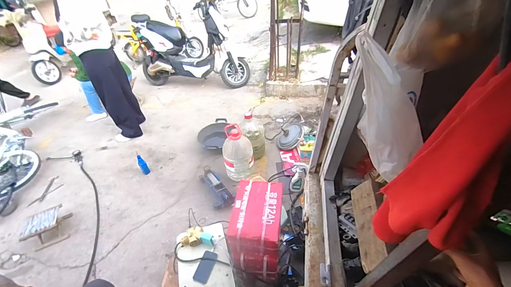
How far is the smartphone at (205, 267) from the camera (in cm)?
108.1
